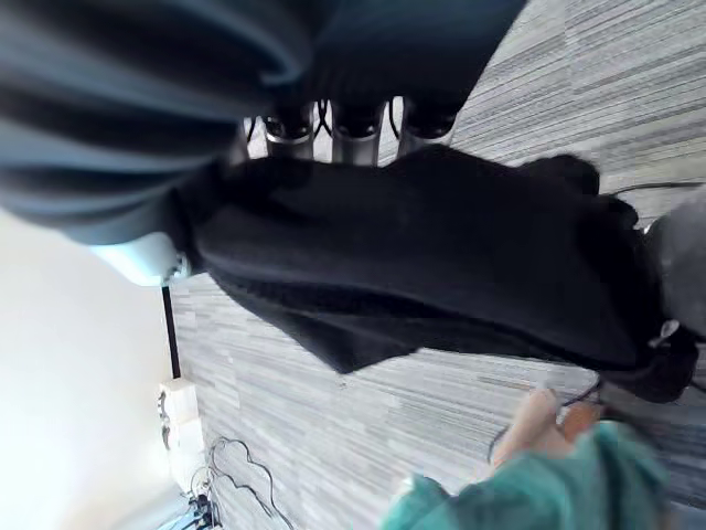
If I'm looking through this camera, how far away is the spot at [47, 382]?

Estimated at 171.6 centimetres.

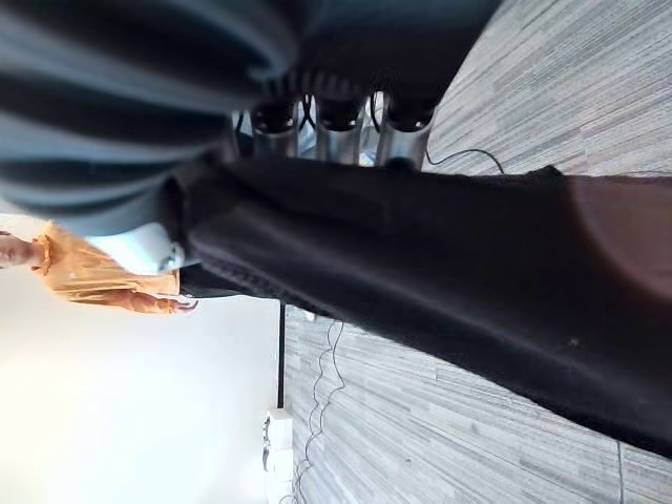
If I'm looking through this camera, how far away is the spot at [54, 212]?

Estimated at 6.9 centimetres.

